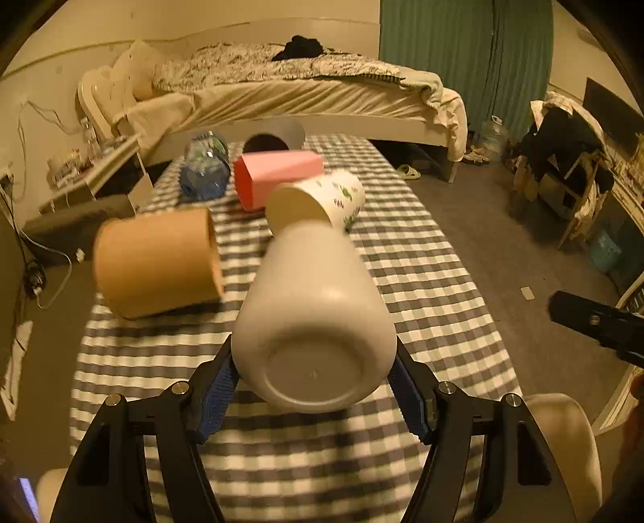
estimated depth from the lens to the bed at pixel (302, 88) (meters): 0.911
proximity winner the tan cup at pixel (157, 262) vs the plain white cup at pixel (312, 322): plain white cup
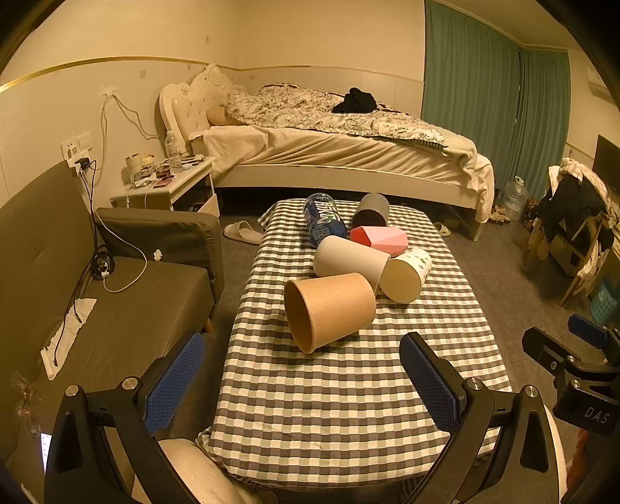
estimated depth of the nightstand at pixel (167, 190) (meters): 0.807
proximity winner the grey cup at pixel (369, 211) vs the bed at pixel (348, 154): grey cup
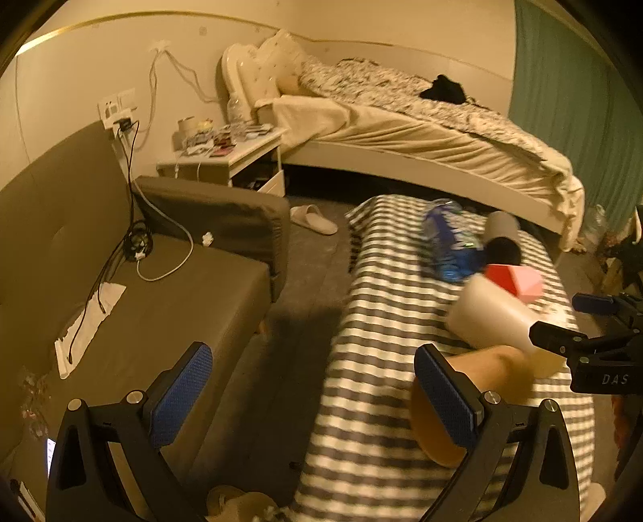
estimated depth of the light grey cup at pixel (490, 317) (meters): 0.186
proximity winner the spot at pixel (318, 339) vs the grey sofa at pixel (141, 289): grey sofa at pixel (141, 289)
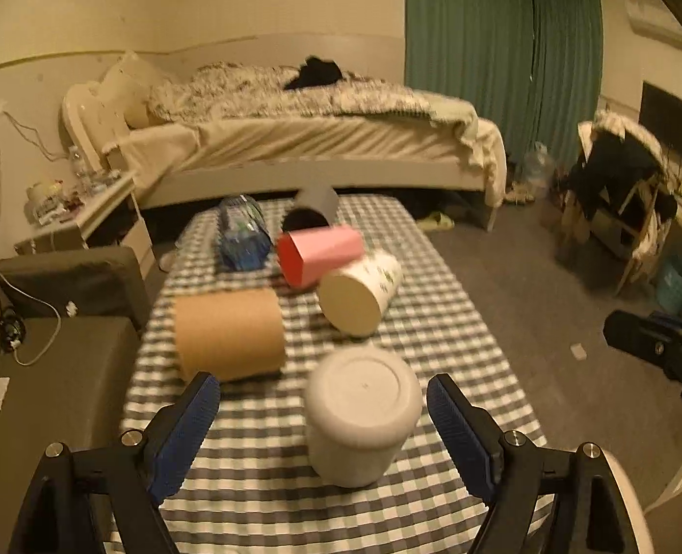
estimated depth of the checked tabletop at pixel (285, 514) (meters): 0.167
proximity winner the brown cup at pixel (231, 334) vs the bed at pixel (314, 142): brown cup
